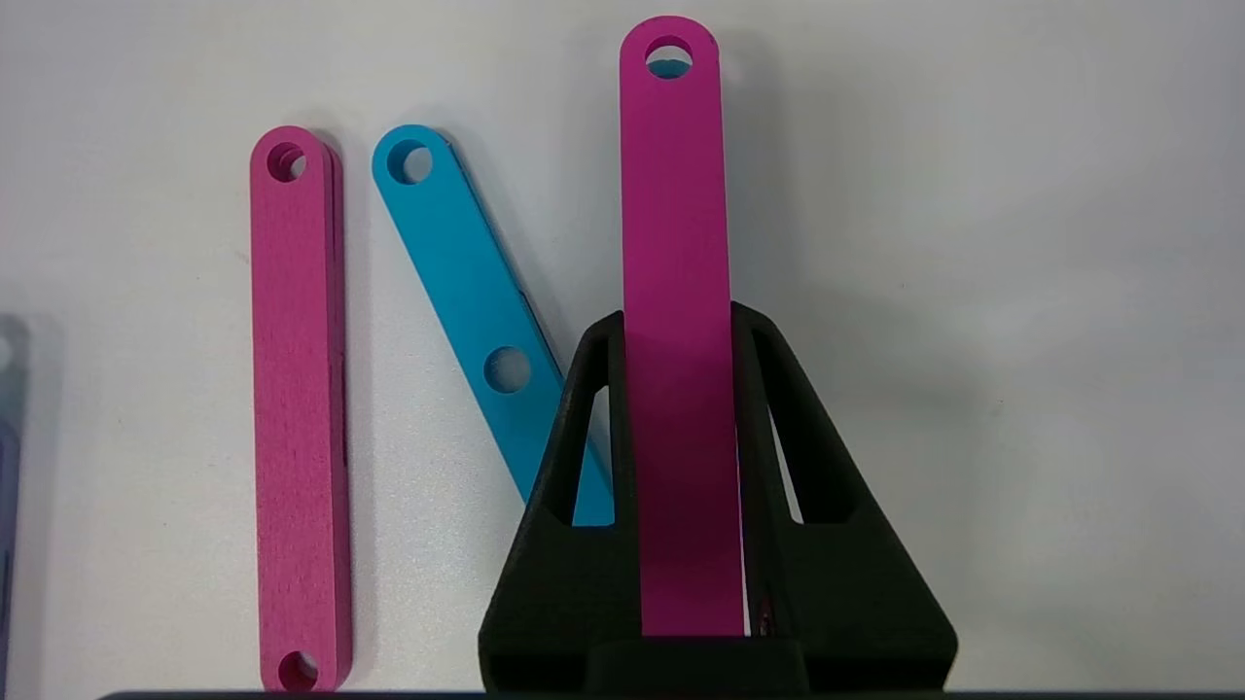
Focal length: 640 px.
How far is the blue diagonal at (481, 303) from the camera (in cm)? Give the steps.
Real size ≈ 1.8 cm
Opposite edges: (441, 323), (518, 287)
Size in the image = √((518 - 441)² + (323 - 287)²) = 85 px
Depth = focal length × real size / size in the image = 640 × 1.8 / 85 = 13.6 cm
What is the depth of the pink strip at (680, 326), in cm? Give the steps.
Real size ≈ 2.0 cm
Opposite edges: (624, 329), (731, 324)
Size in the image = √((731 - 624)² + (329 - 324)²) = 107 px
Depth = focal length × real size / size in the image = 640 × 2.0 / 107 = 12.0 cm
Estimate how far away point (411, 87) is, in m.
0.145
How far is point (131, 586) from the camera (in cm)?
14.5
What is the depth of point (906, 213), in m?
0.134
